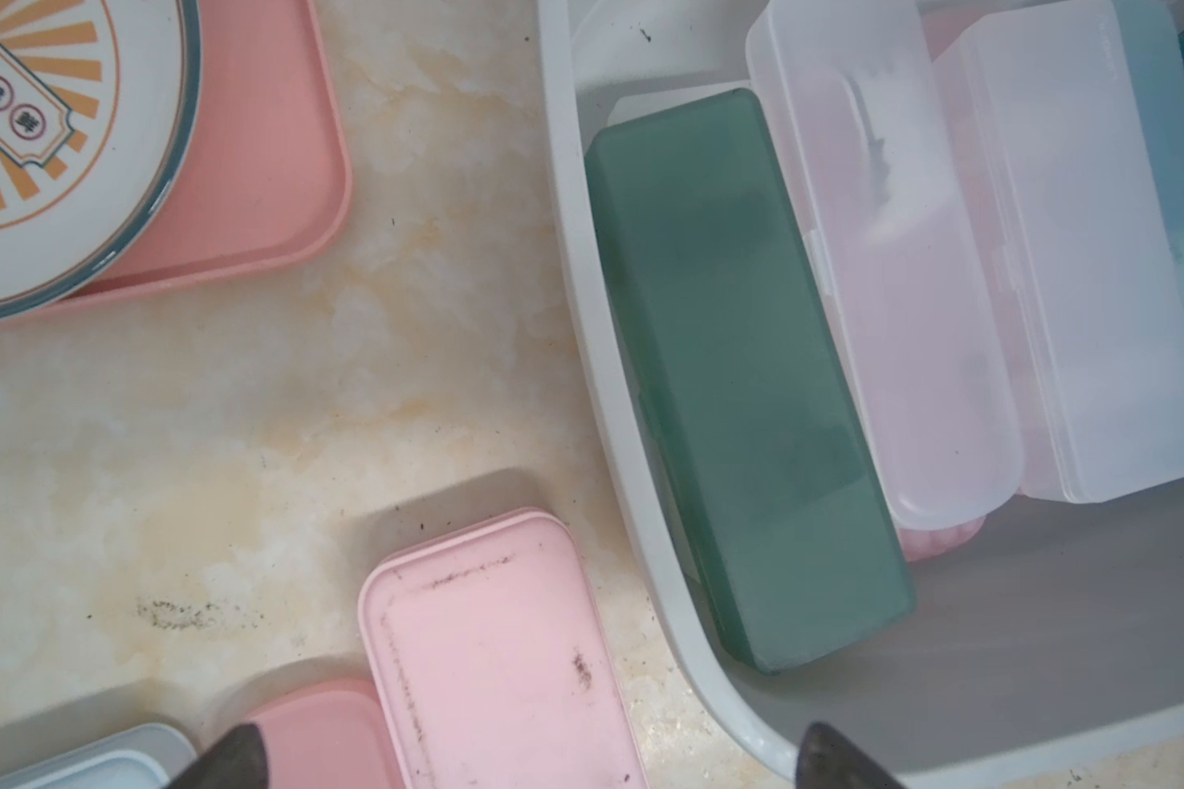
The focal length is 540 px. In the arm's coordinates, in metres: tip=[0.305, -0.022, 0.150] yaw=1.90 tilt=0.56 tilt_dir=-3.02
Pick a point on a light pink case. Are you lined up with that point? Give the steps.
Light pink case: at (502, 676)
Going straight down, the gripper lands at: (476, 596)
Gap right in the picture: about 0.010 m
Gap up in the picture: about -0.029 m
Picture right, in the arm's axes = (cos(yaw), sin(yaw)) = (cos(1.90), sin(1.90)) = (-0.323, 0.946)
Picture up, in the arm's axes = (-sin(yaw), cos(yaw)) = (-0.946, -0.323)
Move = gap right * picture right + gap up * picture up = 0.010 * (-0.323, 0.946) + (-0.029) * (-0.946, -0.323) = (0.024, 0.019) m
Target = tip + move = (0.305, -0.022) + (0.024, 0.019) = (0.329, -0.003) m
Distance to move = sqrt(0.024^2 + 0.019^2) = 0.031 m
Lined up (within 0.02 m)? 0.031 >= 0.02, so no
